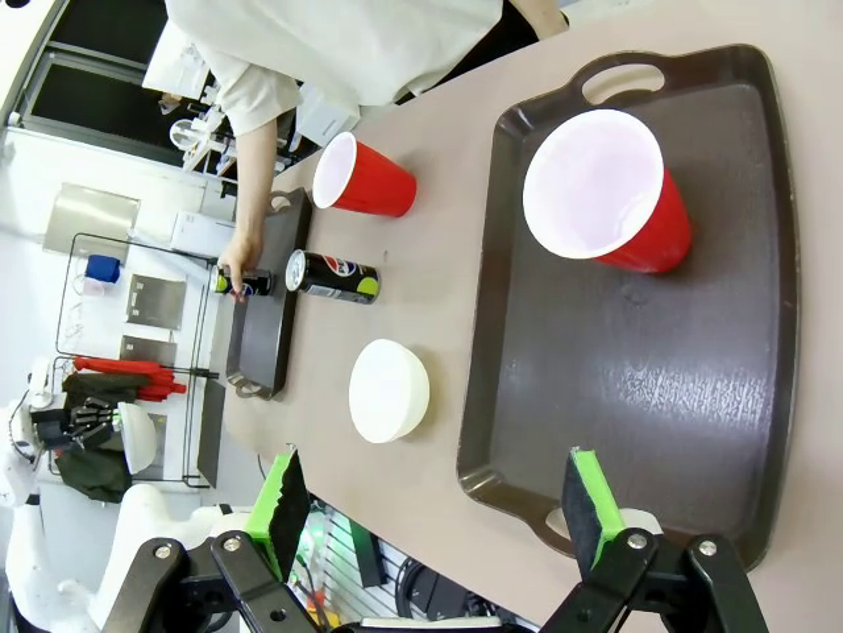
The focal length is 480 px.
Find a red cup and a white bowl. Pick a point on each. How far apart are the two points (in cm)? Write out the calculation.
Red cup: pixel (356, 178), depth: about 53.0 cm
White bowl: pixel (390, 385), depth: about 50.8 cm
Difference across the image: about 23.8 cm
Depth difference = 53.0 - 50.8 = 2.2 cm
Total distance = sqrt(difference across the image^2 + depth difference^2) = sqrt(23.8^2 + 2.2^2) = 23.9 cm
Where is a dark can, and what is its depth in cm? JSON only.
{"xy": [320, 276], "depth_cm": 56.9}
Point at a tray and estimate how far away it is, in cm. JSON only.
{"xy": [665, 372], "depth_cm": 32.3}
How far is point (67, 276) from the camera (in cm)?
353.0
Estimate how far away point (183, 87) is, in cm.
297.5
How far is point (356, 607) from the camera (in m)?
0.811
